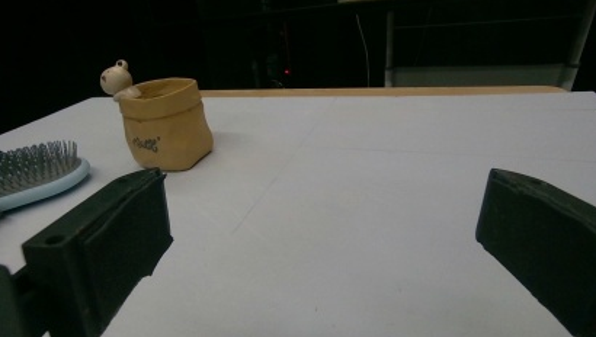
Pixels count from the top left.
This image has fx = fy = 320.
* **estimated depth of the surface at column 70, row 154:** 0.326 m
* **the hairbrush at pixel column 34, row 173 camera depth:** 0.296 m
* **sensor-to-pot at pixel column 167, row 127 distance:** 0.290 m
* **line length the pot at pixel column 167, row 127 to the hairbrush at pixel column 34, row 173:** 0.138 m
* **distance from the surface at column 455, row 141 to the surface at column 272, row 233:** 0.196 m
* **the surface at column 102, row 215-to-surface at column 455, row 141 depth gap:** 0.230 m
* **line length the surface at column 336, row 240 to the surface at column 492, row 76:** 1.633 m
